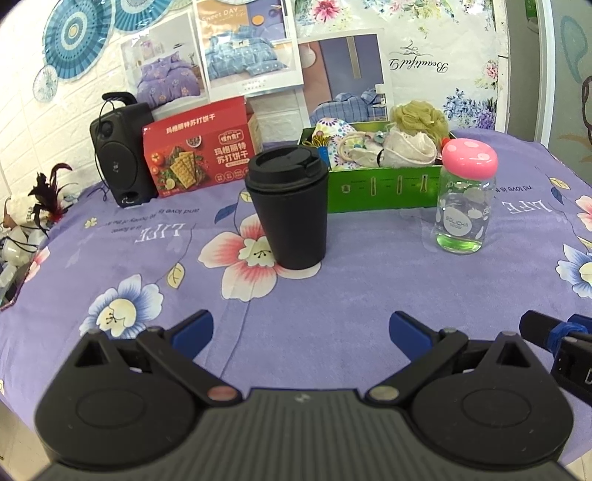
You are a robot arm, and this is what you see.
Check if the surface at (x=237, y=314) is closer to camera than the surface at (x=121, y=138).
1. Yes
2. No
Answer: 1. Yes
Depth estimate for the surface at (x=395, y=172), please.
1. 556 mm
2. 341 mm
Answer: 2. 341 mm
which one is more distant the surface at (x=94, y=143) or the surface at (x=514, y=250)
1. the surface at (x=94, y=143)
2. the surface at (x=514, y=250)
Answer: 1. the surface at (x=94, y=143)
Less than 240 mm from the camera: is that where the surface at (x=506, y=93) is?
1. No
2. Yes
Answer: 1. No
what is distance of the surface at (x=113, y=198) to the camera
1. 578 mm
2. 1671 mm
3. 340 mm
4. 983 mm
Answer: 1. 578 mm
How far apart are the surface at (x=237, y=314) and the surface at (x=506, y=93) in real space, point to point?
1. 751 mm
2. 3373 mm
3. 1592 mm
Answer: 1. 751 mm
